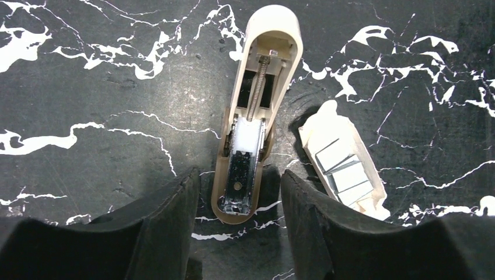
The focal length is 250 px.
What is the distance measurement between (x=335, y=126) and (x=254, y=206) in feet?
0.221

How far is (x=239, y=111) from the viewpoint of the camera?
5.25 inches

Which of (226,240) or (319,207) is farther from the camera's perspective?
(226,240)

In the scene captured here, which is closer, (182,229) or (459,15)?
(182,229)

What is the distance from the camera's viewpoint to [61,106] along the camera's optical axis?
0.142 metres

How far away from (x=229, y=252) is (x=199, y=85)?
104 millimetres

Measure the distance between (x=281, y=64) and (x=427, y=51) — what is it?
0.135 metres

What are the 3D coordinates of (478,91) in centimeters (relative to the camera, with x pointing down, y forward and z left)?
(-3.6, 17.7, -16.8)

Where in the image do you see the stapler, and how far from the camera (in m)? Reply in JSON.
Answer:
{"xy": [257, 117], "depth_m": 0.134}

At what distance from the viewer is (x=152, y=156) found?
14.9cm

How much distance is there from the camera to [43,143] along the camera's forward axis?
0.141 metres

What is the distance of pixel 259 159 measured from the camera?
0.141m

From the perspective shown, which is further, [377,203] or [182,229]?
[377,203]

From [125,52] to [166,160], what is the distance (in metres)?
0.068

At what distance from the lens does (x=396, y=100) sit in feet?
0.554

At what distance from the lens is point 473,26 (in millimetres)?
177

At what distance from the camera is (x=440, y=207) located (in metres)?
0.173

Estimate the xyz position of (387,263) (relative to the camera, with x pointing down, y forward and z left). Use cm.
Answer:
(2.2, 4.5, -2.6)
